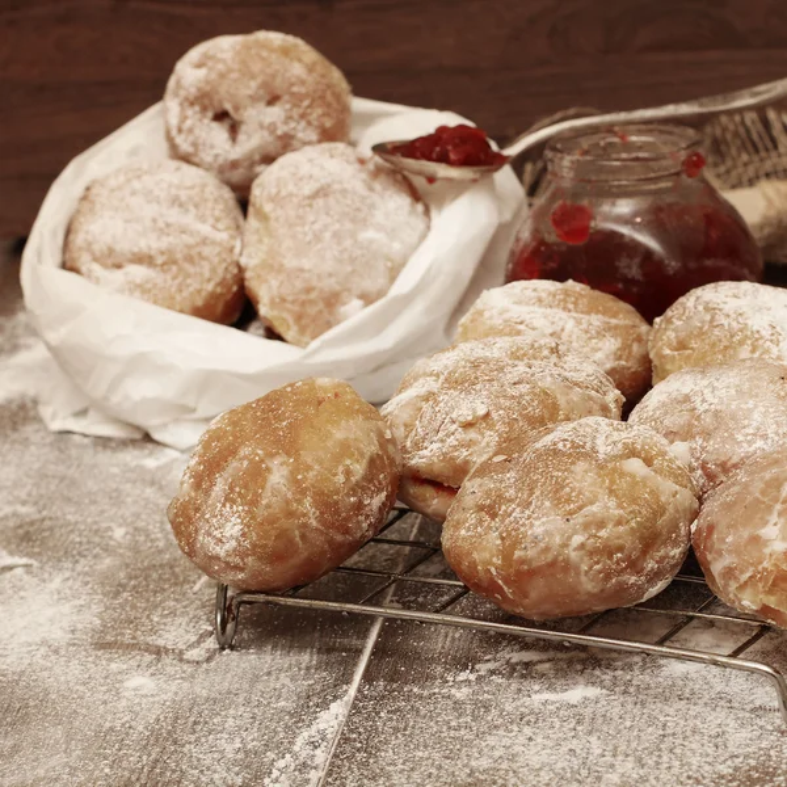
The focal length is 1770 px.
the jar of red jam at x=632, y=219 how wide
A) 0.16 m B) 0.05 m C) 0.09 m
C
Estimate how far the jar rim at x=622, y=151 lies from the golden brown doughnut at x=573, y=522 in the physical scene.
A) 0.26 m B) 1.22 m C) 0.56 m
A
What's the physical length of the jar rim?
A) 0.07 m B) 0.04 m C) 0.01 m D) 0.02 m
A
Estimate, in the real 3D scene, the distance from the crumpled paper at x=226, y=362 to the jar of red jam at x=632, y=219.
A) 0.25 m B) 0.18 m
B
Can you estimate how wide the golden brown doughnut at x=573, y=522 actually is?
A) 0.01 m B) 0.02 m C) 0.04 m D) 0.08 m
D
